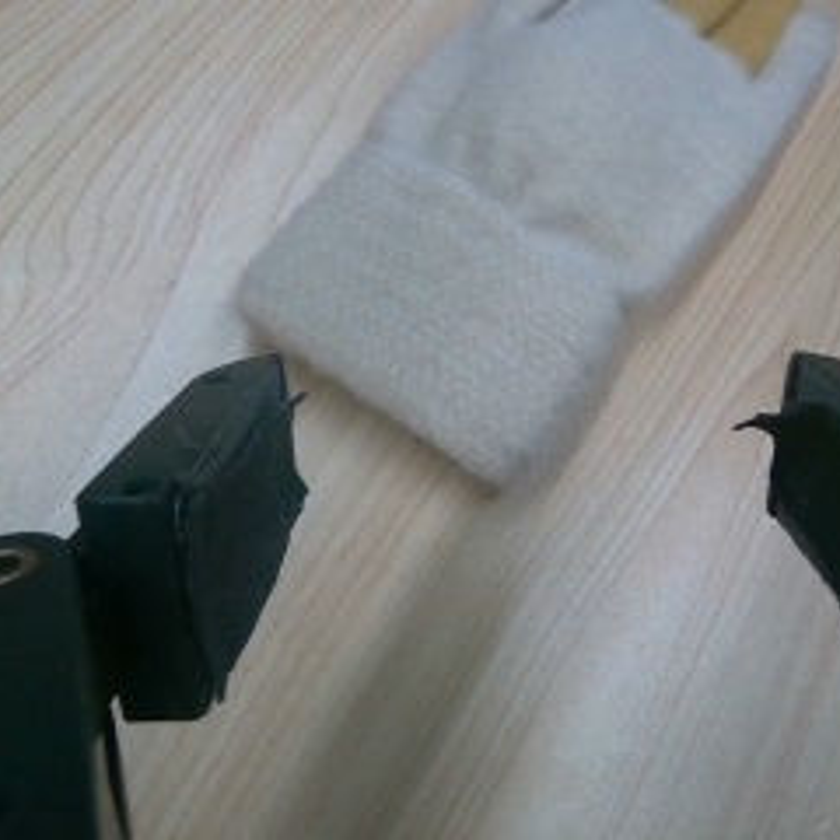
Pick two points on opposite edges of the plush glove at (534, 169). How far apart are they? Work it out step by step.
Physical size ~ 8.3 cm
Endpoints: (407, 75), (678, 275)
Size in the image = sqrt((678 - 407)**2 + (275 - 75)**2) = 337 px
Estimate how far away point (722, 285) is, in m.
0.195
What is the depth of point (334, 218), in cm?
16.6
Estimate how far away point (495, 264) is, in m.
0.163
